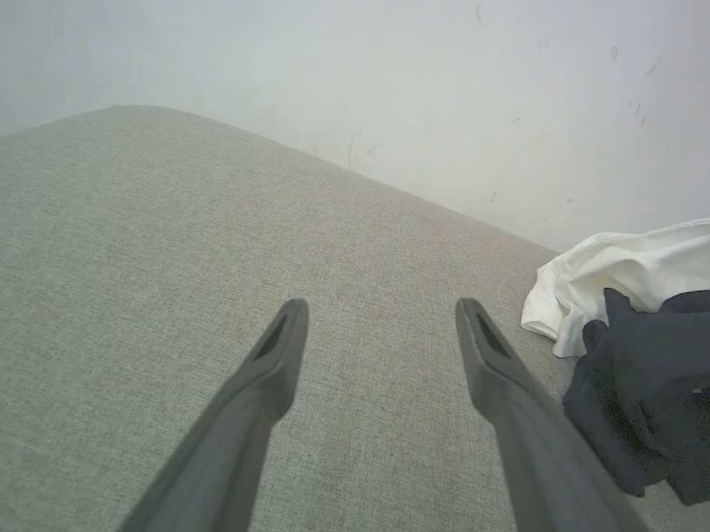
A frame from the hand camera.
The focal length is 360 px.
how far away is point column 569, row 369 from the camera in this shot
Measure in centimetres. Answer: I'd estimate 25.4 centimetres.
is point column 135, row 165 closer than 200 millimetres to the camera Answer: No
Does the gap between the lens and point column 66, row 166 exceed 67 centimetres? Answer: No
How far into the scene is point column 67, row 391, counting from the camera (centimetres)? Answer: Depth: 17.6 centimetres.
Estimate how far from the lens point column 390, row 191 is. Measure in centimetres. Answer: The depth is 43.2 centimetres.
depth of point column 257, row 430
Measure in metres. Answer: 0.071 metres.
